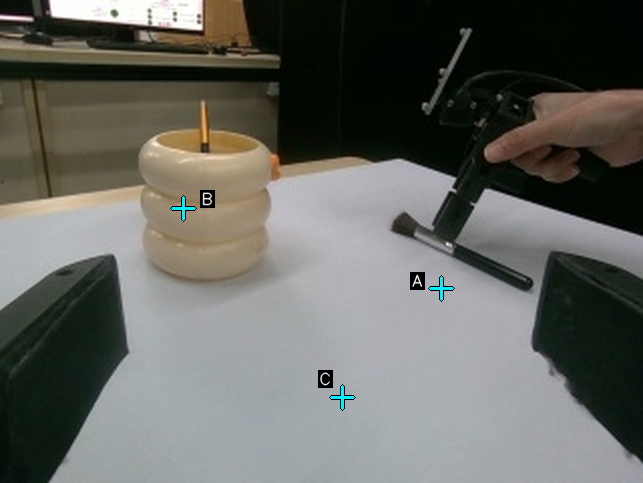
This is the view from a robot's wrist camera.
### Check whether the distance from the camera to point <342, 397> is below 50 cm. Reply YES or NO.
YES

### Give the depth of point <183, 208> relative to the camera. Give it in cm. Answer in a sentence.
Relative to the camera, point <183, 208> sits at a depth of 30.4 cm.

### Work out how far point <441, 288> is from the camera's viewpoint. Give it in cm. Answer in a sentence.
Looking through the camera, point <441, 288> is about 37.2 cm away.

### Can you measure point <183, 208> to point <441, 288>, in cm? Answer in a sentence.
As the crow flies, point <183, 208> to point <441, 288> is 21.8 cm.

